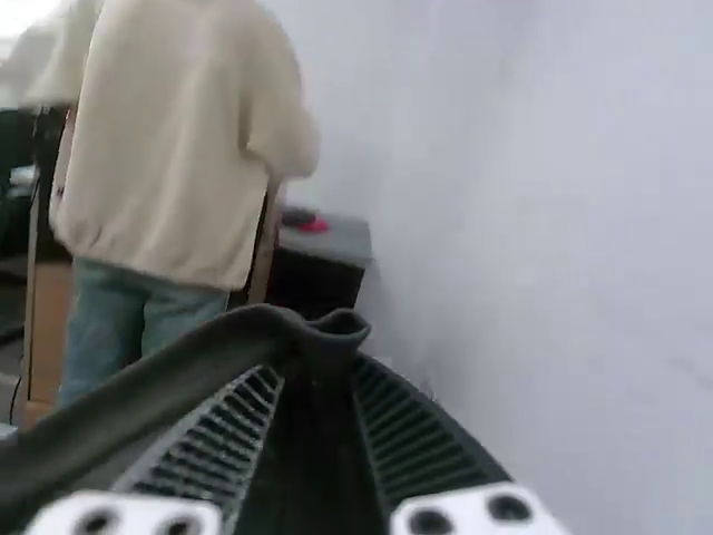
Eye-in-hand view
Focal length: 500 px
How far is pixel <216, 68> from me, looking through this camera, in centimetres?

Approx. 79.3 centimeters

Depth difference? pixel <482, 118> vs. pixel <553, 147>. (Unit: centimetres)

Approx. 39.6 centimeters

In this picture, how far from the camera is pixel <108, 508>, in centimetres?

Approx. 7.1 centimeters

